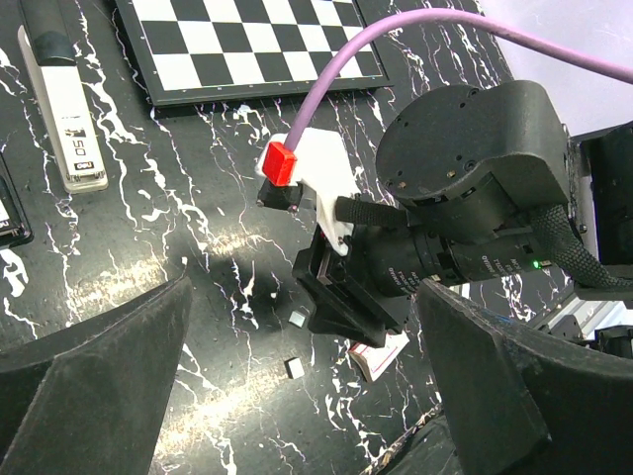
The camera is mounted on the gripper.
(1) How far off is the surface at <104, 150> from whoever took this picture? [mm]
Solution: It's about 332 mm away.
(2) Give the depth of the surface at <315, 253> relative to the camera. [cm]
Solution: Approximately 24.8 cm.
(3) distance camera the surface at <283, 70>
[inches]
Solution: The camera is 16.7 in from the surface at <283, 70>.
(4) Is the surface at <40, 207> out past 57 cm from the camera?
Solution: Nope
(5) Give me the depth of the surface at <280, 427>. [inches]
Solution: Somewhere near 13.8 in.
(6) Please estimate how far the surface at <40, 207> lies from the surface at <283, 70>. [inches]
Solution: About 10.7 in.
